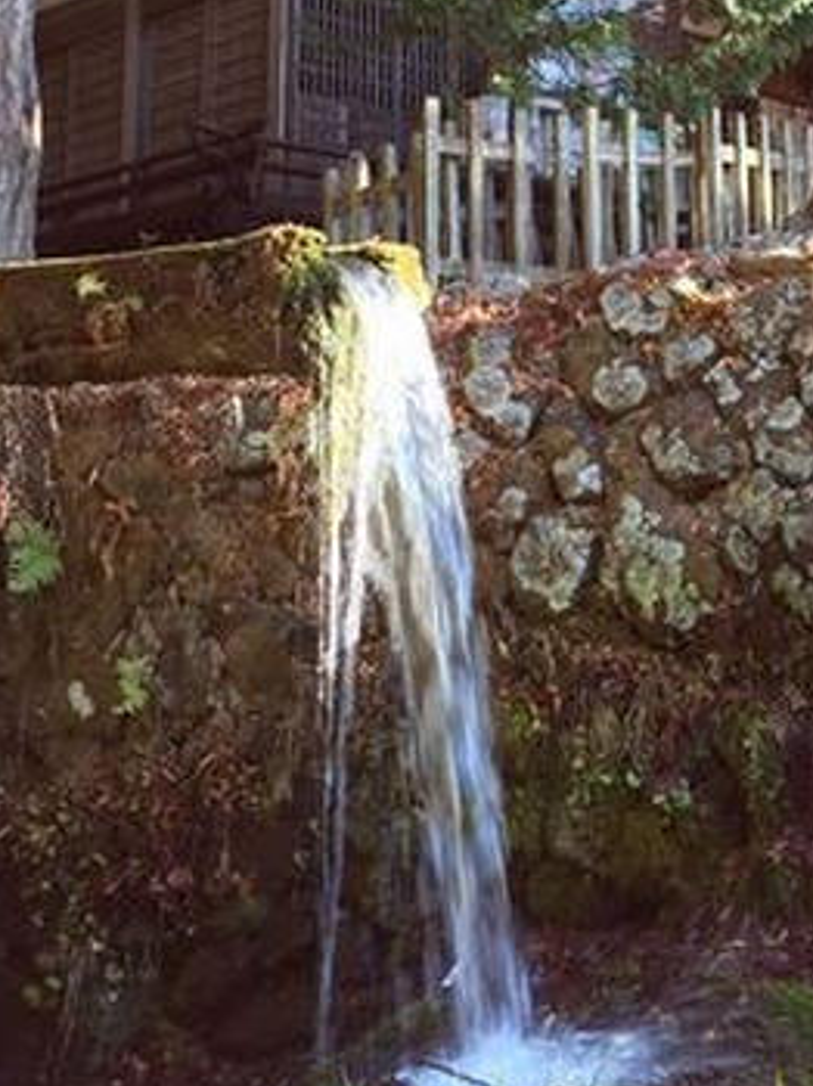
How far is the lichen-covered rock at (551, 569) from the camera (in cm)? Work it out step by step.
Edges: (579, 520), (535, 605)
Physical size ≈ 30.5 cm
Size in pixels = √((579 − 535)² + (605 − 520)²) = 96 px
Focal length ≈ 1850 px
Depth = focal length × physical size ÷ size in pixels = 1850 × 30.5 ÷ 96 = 587.8 cm
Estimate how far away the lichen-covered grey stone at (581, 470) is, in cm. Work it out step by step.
Edges: (578, 443), (578, 503)
Physical size ≈ 19.6 cm
Size in pixels = 503 − 443 = 60 px
Depth = focal length × physical size ÷ size in pixels = 1850 × 19.6 ÷ 60 = 604.3 cm
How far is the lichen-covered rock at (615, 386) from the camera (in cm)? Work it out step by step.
Edges: (589, 387), (650, 386)
Physical size ≈ 20.3 cm
Size in pixels = √((650 − 589)² + (387 − 386)²) = 61 px
Depth = focal length × physical size ÷ size in pixels = 1850 × 20.3 ÷ 61 = 615.7 cm
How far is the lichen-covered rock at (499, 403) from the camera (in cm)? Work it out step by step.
Edges: (470, 372), (525, 440)
Physical size ≈ 29.7 cm
Size in pixels = √((525 − 470)² + (440 − 372)²) = 87 px
Depth = focal length × physical size ÷ size in pixels = 1850 × 29.7 ÷ 87 = 631.6 cm
